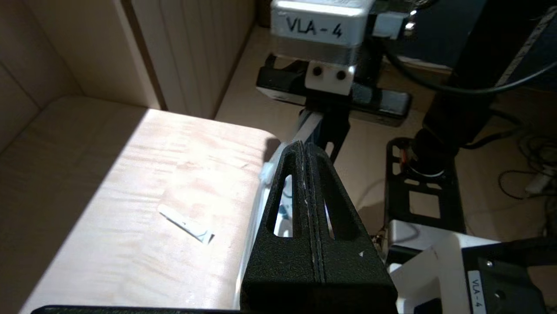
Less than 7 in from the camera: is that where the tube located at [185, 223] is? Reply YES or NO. NO.
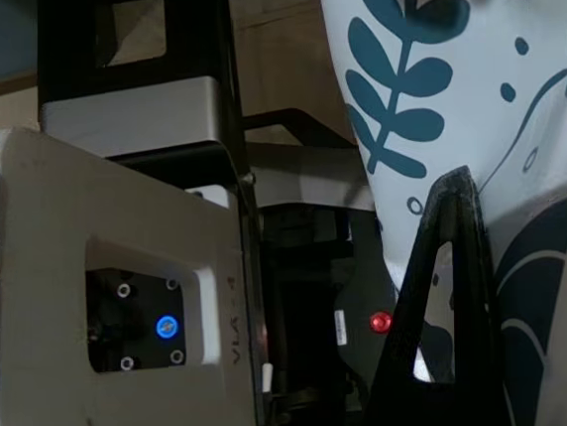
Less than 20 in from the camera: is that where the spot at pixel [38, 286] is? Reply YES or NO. YES.
